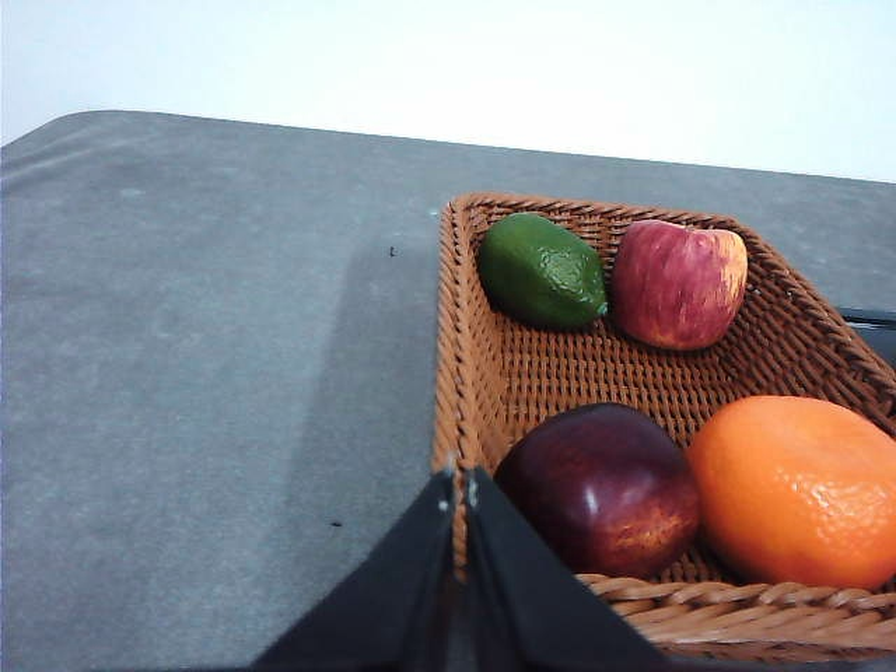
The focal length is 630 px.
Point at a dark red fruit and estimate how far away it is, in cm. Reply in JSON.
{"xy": [602, 485], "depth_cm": 19.8}
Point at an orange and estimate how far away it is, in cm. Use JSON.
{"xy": [791, 490], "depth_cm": 20.6}
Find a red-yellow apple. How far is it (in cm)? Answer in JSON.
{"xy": [679, 280], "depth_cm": 32.9}
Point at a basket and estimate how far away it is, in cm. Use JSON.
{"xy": [462, 322], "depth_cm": 27.1}
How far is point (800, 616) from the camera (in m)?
0.17
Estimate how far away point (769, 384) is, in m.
0.33
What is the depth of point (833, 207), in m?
0.65
